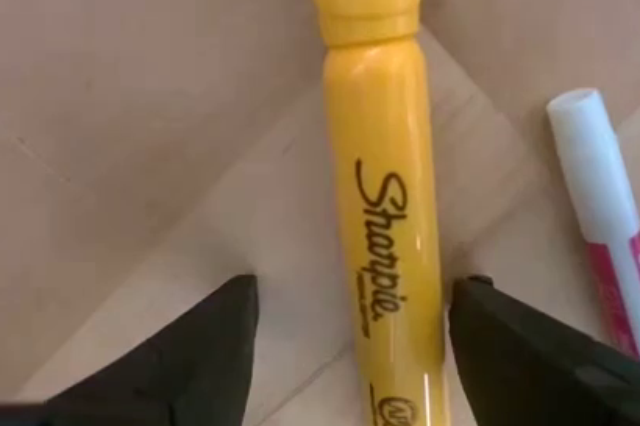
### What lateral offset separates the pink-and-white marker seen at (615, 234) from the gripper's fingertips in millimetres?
Right by 50 millimetres.

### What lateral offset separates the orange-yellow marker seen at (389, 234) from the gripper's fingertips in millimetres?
Right by 6 millimetres.

